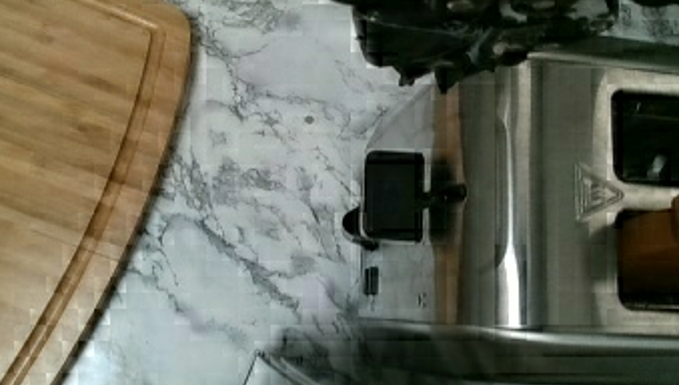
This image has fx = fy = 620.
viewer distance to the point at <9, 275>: 35.6 cm
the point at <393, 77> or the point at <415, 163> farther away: the point at <393, 77>
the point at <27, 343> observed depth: 35.2 cm
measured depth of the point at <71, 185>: 37.1 cm
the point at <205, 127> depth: 41.0 cm
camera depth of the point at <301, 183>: 41.6 cm
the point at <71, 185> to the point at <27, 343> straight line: 9.5 cm
